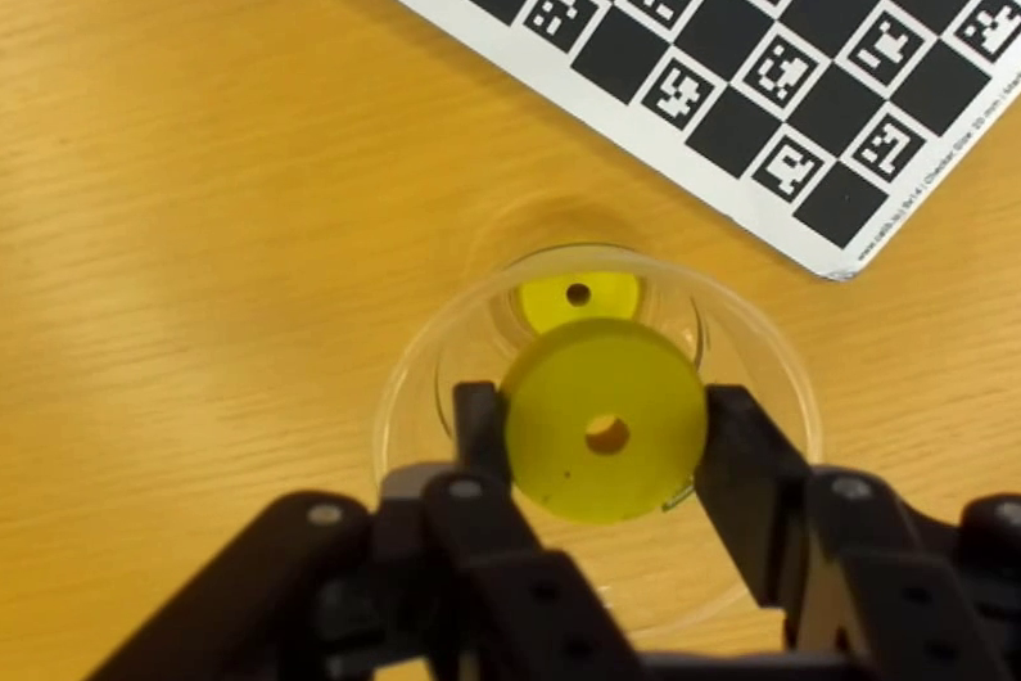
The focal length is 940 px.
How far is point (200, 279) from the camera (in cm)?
31.2
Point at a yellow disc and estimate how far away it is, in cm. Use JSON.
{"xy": [602, 386], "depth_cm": 16.0}
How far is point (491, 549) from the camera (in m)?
0.111
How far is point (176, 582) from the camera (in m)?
0.362
